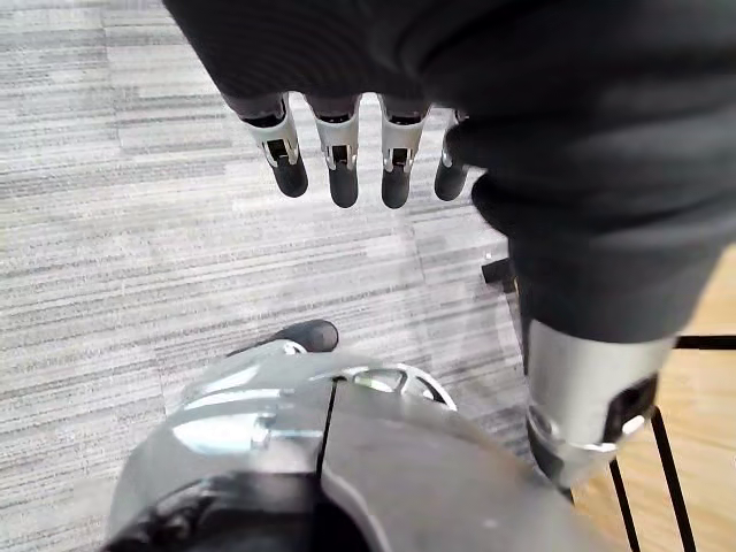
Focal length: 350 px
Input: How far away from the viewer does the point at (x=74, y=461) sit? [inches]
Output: 18.7 inches
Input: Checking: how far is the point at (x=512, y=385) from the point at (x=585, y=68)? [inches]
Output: 26.7 inches
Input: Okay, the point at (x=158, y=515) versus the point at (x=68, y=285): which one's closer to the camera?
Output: the point at (x=158, y=515)
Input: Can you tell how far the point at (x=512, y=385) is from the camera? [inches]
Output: 25.6 inches
